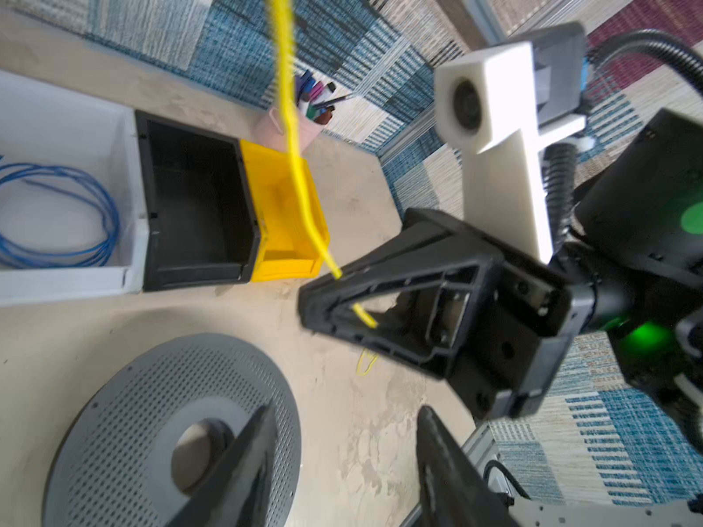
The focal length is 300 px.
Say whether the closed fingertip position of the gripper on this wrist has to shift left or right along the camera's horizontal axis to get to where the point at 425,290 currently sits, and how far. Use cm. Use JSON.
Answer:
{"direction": "right", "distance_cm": 3.8}

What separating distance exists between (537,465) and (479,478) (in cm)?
81.0

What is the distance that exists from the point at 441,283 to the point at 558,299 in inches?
1.72

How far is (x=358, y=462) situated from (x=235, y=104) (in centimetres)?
60.2

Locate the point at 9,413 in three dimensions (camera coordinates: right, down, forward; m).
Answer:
(-0.273, 0.112, 0.233)

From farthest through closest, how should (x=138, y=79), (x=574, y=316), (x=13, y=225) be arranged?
(x=138, y=79) → (x=13, y=225) → (x=574, y=316)

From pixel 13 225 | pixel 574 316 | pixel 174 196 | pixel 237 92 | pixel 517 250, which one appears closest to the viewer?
pixel 574 316

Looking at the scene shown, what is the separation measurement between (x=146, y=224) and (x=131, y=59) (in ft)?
1.05

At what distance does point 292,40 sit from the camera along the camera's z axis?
0.52 meters

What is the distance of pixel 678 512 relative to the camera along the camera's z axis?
0.30 metres

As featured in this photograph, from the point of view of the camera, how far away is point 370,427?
0.48 metres

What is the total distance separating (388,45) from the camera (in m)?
0.59

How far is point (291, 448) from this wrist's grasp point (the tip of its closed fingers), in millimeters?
262

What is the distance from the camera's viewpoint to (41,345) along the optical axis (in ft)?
0.85

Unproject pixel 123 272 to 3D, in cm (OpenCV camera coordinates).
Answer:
(-22.2, 0.8, 28.3)

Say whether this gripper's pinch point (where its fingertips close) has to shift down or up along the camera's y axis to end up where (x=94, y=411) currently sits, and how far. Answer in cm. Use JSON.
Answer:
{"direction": "down", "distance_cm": 5.5}

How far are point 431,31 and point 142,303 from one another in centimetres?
67.6

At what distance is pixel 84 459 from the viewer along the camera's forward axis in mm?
208

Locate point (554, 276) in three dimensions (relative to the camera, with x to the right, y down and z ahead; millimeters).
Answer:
(82, 5, 121)

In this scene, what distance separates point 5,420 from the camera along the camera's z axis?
23.1 cm

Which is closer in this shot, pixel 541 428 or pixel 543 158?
pixel 543 158

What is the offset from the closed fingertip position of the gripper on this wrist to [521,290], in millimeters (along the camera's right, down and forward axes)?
(76, -37, 34)

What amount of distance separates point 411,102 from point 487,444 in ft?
2.63

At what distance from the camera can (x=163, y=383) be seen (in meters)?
0.26

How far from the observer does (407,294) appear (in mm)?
160

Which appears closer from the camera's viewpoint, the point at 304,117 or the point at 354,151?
the point at 304,117
